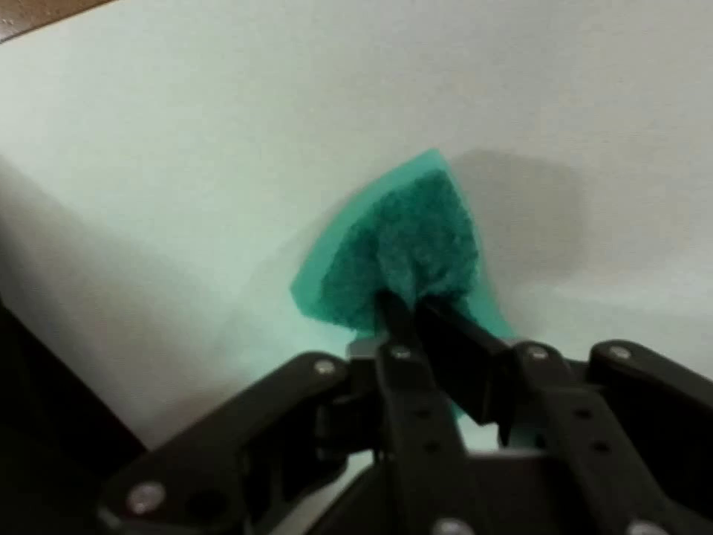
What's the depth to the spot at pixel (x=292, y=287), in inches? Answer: approx. 7.3 inches
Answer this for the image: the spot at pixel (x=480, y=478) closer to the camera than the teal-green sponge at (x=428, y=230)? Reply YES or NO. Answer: YES
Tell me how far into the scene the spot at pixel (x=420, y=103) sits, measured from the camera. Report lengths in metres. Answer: approx. 0.167 metres
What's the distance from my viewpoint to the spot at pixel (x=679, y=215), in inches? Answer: approx. 6.8 inches
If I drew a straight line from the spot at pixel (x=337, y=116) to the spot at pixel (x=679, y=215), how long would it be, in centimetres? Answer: approx. 10.7 centimetres
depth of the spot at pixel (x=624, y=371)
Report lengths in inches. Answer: approx. 4.8 inches
